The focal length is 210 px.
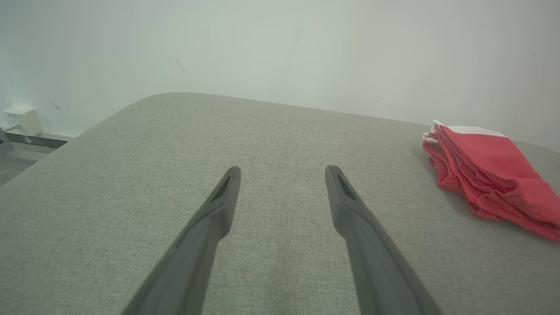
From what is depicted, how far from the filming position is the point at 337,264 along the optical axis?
183mm

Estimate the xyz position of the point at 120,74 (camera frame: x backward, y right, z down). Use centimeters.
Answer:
(-61.1, -47.2, -27.5)

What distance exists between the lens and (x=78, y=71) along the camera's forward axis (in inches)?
23.95

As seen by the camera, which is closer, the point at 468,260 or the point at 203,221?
the point at 203,221

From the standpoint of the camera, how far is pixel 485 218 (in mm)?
227

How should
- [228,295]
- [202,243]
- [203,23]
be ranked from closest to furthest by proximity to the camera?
1. [202,243]
2. [228,295]
3. [203,23]

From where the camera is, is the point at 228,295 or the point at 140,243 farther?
the point at 140,243

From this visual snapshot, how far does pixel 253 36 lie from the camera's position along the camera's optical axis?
546 millimetres

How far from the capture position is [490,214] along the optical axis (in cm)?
22.1

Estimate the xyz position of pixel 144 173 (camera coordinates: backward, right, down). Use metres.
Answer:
(-0.239, -0.155, 0.009)

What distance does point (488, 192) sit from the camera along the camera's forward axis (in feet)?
0.714

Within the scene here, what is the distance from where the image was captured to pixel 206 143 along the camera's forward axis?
0.292 m

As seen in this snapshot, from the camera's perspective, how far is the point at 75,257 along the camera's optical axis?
16.4 centimetres

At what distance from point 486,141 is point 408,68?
1.236 feet

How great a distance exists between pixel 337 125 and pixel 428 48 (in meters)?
0.404

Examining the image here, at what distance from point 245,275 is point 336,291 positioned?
0.245 ft

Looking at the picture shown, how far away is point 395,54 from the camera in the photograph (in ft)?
1.808

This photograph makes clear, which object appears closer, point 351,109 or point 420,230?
point 420,230

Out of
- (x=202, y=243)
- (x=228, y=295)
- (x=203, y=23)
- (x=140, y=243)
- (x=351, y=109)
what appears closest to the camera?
(x=202, y=243)

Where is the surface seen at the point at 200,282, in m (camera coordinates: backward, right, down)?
(-0.065, -0.025, 0.036)

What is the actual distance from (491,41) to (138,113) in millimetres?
853

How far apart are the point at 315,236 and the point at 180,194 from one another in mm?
144

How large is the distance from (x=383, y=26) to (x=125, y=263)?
0.679 metres
